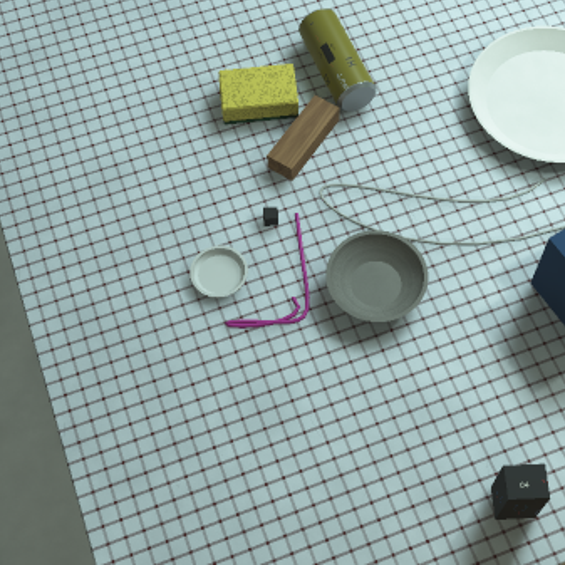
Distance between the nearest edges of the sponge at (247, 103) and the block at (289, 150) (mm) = 10
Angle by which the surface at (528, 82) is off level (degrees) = 0
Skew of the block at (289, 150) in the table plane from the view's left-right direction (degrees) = 56
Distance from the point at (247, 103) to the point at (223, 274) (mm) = 222
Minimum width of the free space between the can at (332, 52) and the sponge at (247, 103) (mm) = 28
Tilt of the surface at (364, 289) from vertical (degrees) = 89
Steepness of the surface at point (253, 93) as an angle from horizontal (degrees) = 0
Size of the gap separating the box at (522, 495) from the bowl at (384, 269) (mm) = 202
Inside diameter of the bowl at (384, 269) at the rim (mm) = 106
